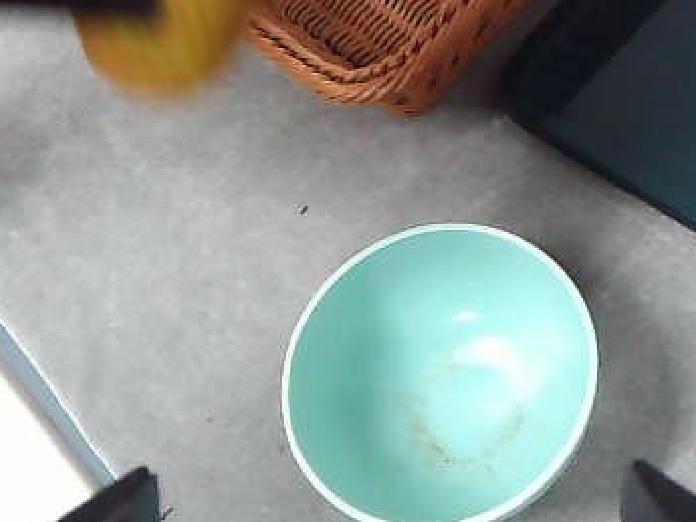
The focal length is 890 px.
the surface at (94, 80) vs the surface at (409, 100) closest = the surface at (409, 100)
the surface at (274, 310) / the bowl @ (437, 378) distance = 9 cm
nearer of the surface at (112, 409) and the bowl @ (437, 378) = the bowl @ (437, 378)
